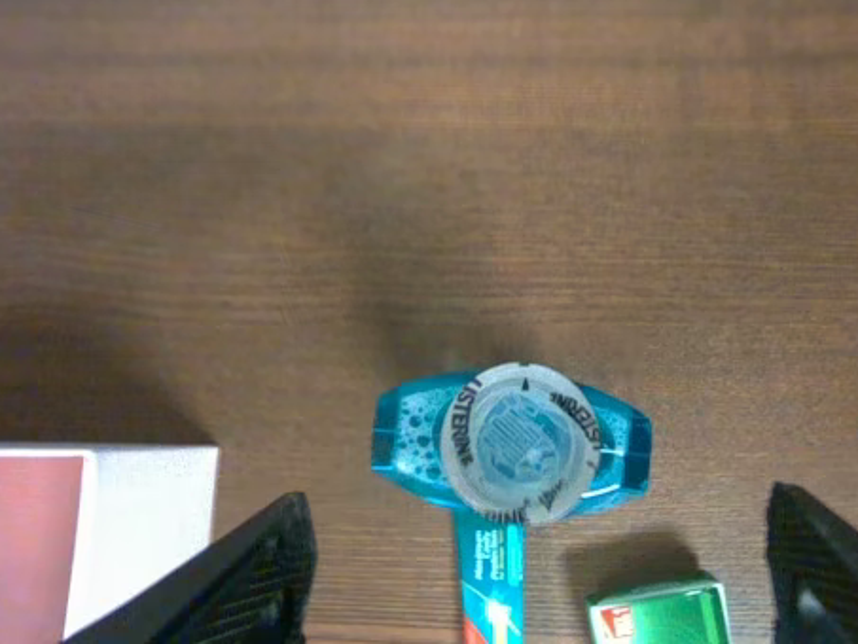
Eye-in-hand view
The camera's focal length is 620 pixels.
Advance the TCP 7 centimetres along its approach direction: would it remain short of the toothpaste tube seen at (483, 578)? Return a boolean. True
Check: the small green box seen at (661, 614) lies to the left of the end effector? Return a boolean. False
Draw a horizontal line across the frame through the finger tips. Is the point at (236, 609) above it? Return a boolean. False.
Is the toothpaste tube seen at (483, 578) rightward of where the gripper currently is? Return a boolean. False
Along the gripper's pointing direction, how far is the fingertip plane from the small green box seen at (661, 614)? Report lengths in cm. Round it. 10 centimetres.
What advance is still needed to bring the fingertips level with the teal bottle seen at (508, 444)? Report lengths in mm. 25 millimetres.
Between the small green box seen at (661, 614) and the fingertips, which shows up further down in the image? The small green box seen at (661, 614).
